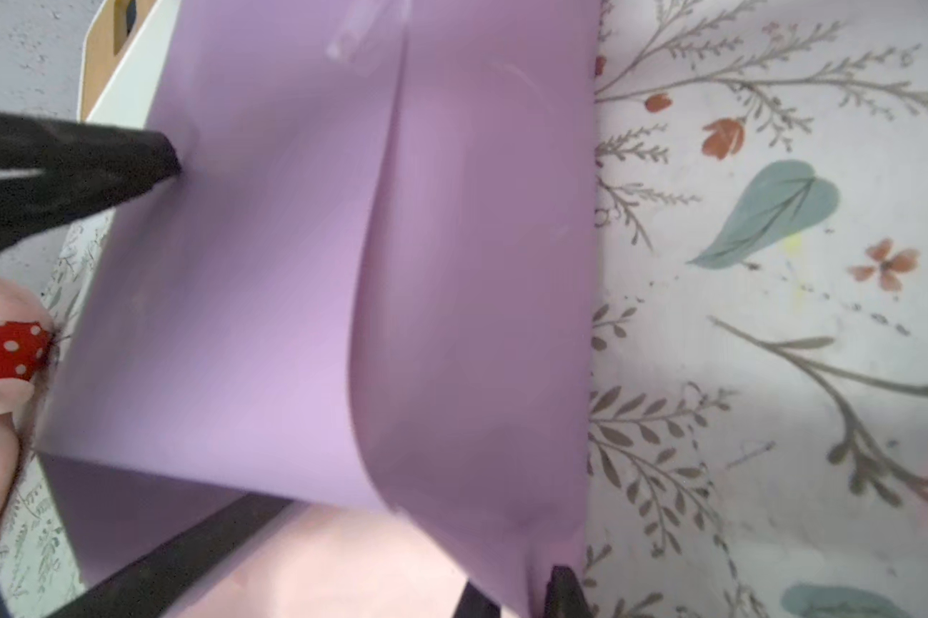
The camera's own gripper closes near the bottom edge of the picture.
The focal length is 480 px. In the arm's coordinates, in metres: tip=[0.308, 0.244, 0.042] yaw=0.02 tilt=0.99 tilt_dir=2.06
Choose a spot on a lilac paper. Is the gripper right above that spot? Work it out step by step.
Lilac paper: at (372, 110)
Where the gripper would land: (588, 585)
Offset right in the picture ~ 0.004 m
Offset up in the picture ~ 0.072 m
Picture right, in the arm's axes = (cos(yaw), sin(yaw)) = (cos(0.02), sin(0.02)) = (1.000, 0.020)
Picture up, in the arm's axes = (-sin(yaw), cos(yaw)) = (-0.020, 1.000)
Move = offset right * picture right + offset up * picture up = 0.004 * (1.000, 0.020) + 0.072 * (-0.020, 1.000) = (0.003, 0.072) m
Goal = tip + move = (0.308, 0.244) + (0.003, 0.072) = (0.311, 0.316) m
Distance to move = sqrt(0.003**2 + 0.072**2) = 0.072 m
Lined up (within 0.02 m)? 0.072 >= 0.02, so no
